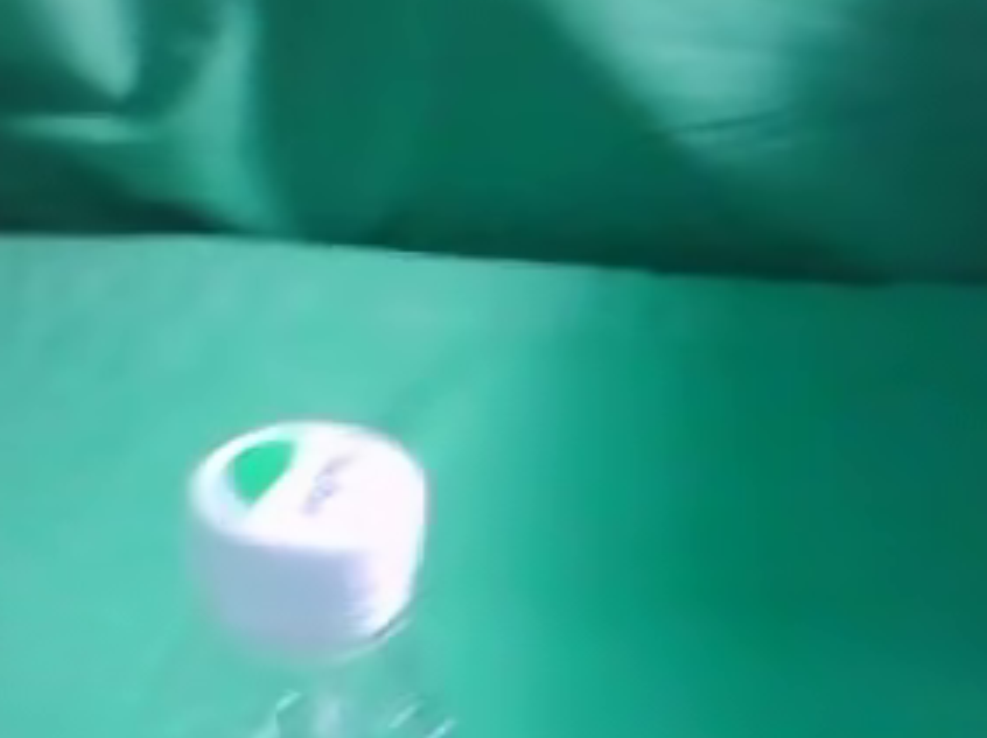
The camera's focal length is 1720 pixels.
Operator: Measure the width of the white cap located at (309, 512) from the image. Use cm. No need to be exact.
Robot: 3
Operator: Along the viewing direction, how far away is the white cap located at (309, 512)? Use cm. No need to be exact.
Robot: 21
